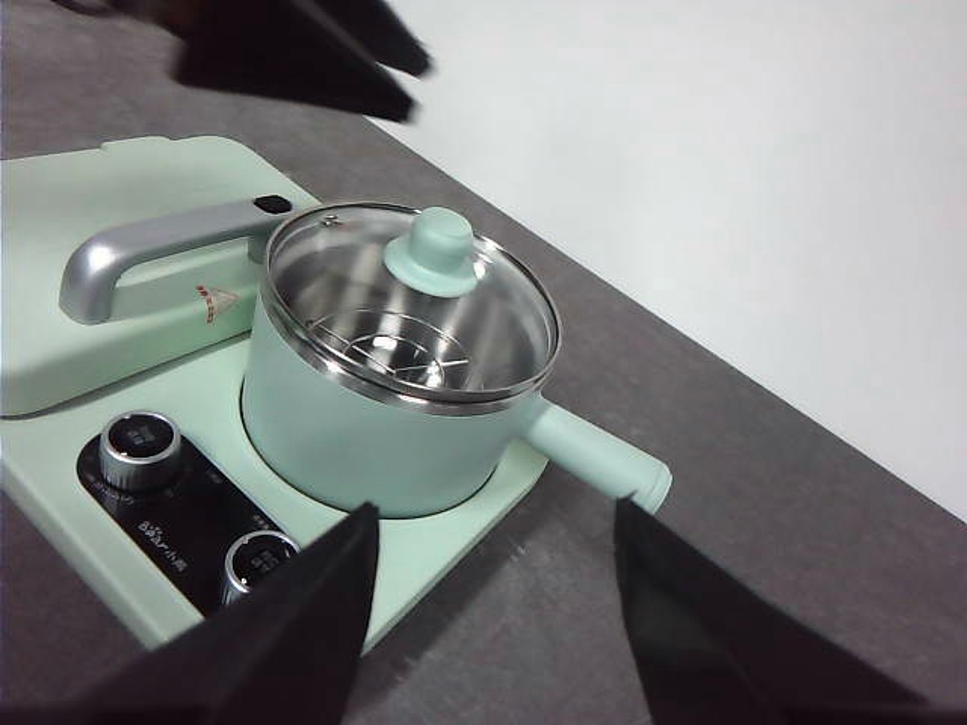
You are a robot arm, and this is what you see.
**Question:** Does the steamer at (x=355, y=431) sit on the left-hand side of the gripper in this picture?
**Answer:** Yes

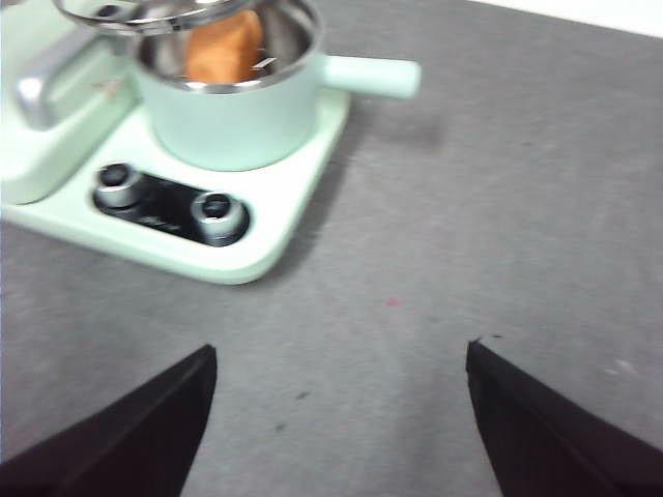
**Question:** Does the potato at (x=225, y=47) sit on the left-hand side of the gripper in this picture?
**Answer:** Yes

